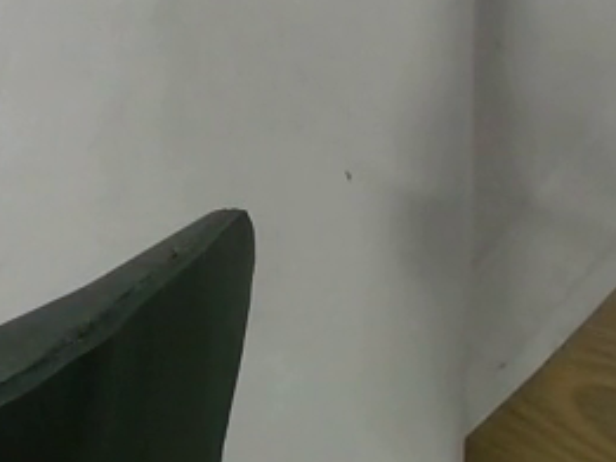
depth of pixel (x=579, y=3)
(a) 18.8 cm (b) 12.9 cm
(a) 18.8 cm
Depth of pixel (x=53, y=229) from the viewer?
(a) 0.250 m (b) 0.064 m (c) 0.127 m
(a) 0.250 m
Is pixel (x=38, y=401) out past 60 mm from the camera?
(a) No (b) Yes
(b) Yes
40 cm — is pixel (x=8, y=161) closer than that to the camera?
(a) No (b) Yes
(b) Yes
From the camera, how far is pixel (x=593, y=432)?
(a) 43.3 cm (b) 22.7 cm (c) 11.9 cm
(b) 22.7 cm
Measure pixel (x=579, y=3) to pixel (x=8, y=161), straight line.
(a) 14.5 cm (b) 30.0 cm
(a) 14.5 cm
